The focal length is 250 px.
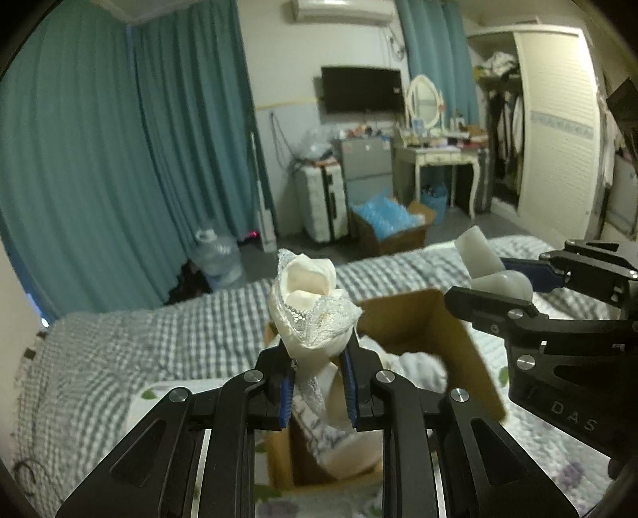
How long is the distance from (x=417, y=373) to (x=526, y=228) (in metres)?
2.471

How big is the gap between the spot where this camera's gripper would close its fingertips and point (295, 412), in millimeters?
163

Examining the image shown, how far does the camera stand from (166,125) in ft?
4.844

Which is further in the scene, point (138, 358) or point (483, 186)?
point (483, 186)

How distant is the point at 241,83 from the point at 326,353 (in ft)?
7.100

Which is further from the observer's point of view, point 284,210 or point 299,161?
point 284,210

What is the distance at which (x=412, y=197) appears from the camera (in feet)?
6.344

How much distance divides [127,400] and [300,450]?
0.293m

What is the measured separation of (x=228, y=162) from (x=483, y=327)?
2.121 meters

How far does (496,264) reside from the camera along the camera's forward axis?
113 mm

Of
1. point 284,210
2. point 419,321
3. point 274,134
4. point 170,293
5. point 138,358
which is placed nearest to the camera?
point 419,321

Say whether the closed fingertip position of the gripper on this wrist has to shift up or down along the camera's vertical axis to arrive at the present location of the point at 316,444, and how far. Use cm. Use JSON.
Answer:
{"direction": "down", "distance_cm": 12.0}

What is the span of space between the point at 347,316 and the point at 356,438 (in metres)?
0.145

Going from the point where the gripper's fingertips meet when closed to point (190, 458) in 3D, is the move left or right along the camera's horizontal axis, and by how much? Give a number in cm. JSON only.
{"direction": "left", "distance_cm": 3.8}

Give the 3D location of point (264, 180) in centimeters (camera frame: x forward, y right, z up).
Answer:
(193.7, -43.9, 73.2)

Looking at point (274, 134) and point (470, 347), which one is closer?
point (470, 347)

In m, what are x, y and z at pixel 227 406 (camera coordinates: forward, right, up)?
(0.062, -0.027, -0.041)

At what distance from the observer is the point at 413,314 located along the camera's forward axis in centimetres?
30.2

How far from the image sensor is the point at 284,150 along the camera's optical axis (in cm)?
183.4

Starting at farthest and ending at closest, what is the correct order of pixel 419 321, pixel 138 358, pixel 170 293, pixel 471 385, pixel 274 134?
pixel 274 134
pixel 170 293
pixel 138 358
pixel 419 321
pixel 471 385

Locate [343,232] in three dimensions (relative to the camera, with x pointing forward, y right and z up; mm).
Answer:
(1870, 208, 271)

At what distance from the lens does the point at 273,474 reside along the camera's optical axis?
0.463ft

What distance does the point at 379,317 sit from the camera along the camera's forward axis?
0.295 meters

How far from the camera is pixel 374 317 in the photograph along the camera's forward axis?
0.964ft

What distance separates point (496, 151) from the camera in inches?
75.64

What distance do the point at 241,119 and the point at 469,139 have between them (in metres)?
1.986

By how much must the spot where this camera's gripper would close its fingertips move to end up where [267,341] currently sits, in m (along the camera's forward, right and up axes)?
(0.117, -0.051, -0.042)
